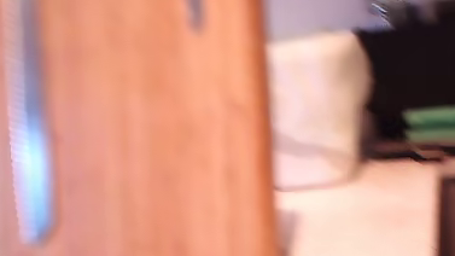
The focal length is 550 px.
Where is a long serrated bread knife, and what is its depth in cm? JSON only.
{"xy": [30, 149], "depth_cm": 43.8}
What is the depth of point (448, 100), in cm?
71.5
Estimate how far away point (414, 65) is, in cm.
71.5
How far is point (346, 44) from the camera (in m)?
0.634
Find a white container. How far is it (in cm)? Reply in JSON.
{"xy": [320, 71], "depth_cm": 61.4}
